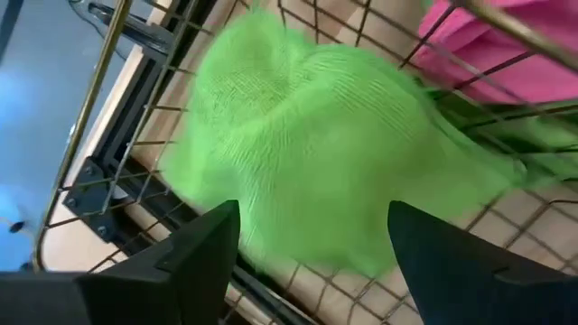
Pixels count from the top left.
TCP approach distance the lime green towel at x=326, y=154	4.5 cm
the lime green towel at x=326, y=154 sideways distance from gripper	Right 0.8 cm
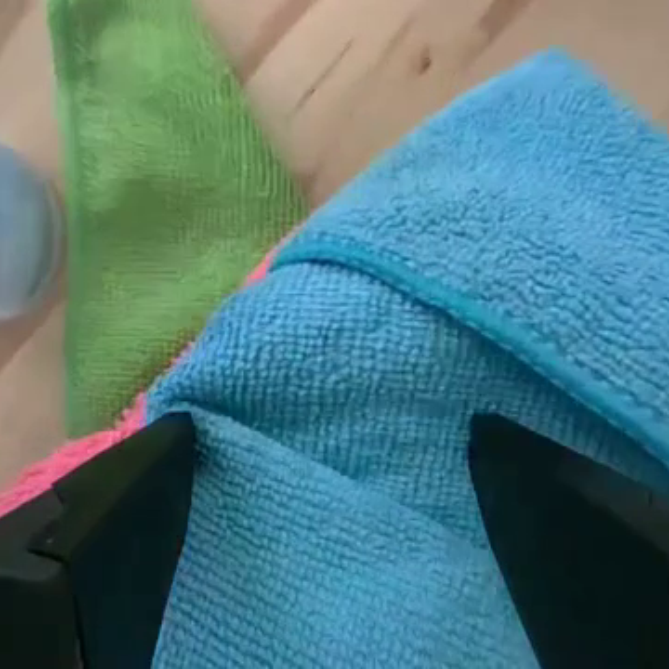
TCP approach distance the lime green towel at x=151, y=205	6.2 cm
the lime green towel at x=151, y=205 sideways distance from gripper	Left 4.5 cm
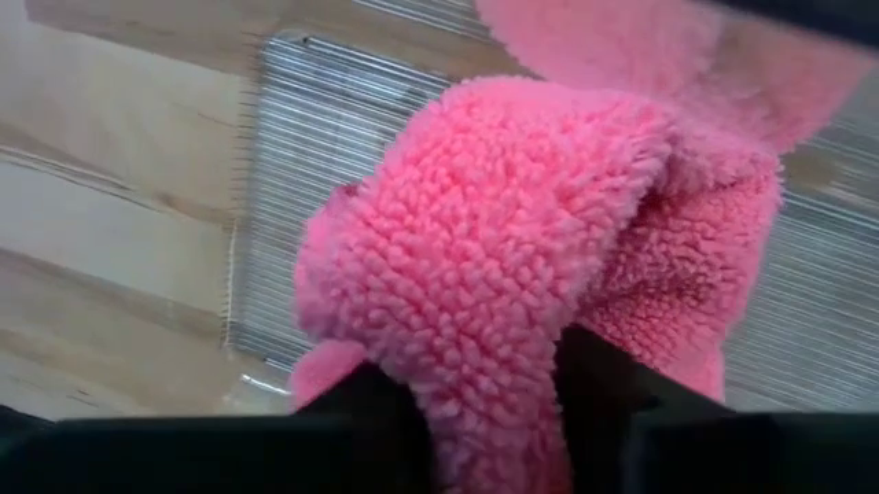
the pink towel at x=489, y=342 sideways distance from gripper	Left 0.4 cm
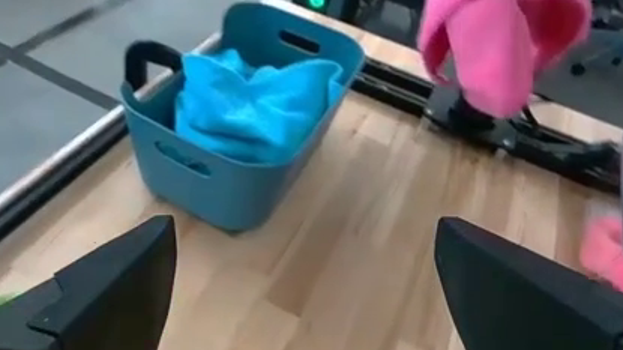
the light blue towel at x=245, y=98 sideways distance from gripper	Left 3.6 cm
